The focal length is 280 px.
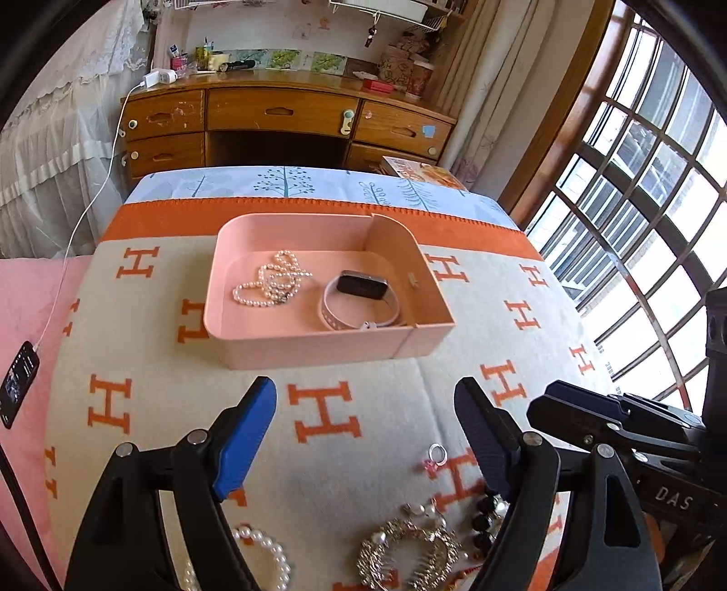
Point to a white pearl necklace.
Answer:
(273, 284)

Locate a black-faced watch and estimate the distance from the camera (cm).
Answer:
(361,284), 24.3 cm

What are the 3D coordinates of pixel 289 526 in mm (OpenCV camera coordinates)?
(-46, 137, 133)

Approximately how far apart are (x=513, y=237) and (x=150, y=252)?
530 millimetres

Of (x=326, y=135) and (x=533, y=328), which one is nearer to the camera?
(x=533, y=328)

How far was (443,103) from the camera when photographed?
0.826 m

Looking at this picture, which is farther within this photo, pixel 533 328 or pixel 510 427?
pixel 533 328

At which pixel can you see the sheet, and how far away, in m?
(282,182), 0.354 m

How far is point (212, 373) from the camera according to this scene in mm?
181

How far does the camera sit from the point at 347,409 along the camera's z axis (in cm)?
19.3

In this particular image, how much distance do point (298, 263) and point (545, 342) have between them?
300 millimetres

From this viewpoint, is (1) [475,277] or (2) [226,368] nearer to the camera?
(2) [226,368]

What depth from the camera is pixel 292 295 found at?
0.239 m

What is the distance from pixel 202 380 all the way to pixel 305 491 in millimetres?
106

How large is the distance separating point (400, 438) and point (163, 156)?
107.7 centimetres

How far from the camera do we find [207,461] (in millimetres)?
62

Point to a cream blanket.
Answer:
(150, 364)

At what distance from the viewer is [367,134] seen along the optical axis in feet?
2.625

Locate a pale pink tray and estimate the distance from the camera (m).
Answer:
(318, 350), 0.187 m

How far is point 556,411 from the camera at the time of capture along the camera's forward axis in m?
0.107

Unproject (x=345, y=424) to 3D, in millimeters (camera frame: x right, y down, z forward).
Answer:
(-12, 82, 186)

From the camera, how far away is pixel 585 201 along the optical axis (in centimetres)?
58.6
